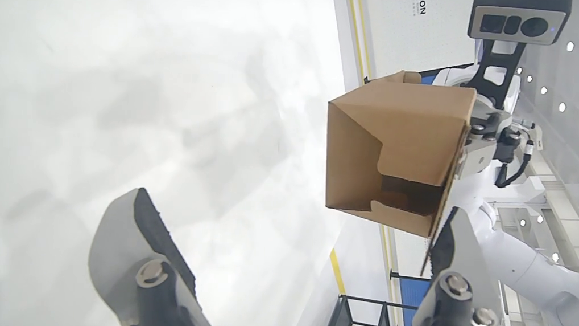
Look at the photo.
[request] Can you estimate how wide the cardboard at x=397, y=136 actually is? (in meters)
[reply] 0.082 m
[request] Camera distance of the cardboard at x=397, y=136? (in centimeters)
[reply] 16.0 cm
